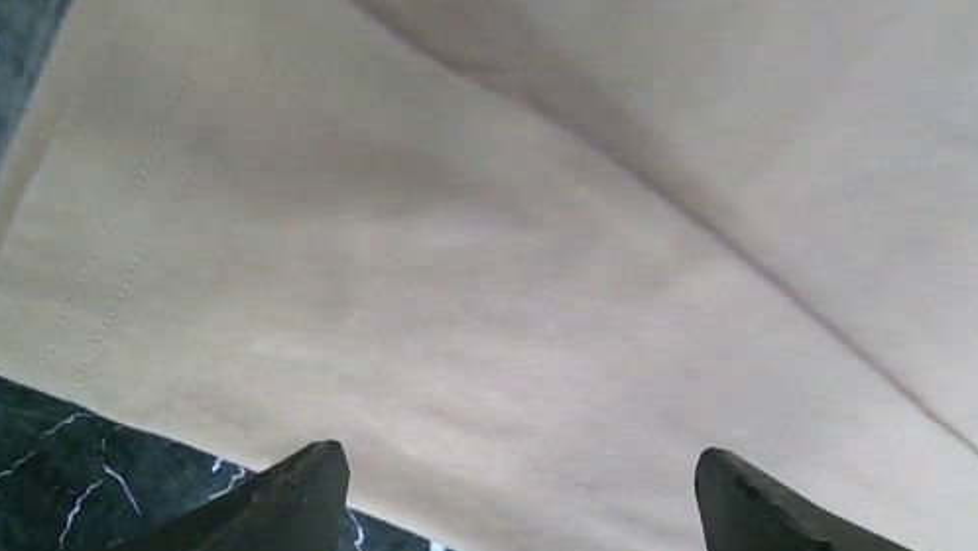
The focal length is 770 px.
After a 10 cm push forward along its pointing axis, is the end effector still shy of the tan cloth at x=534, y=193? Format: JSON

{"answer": false}

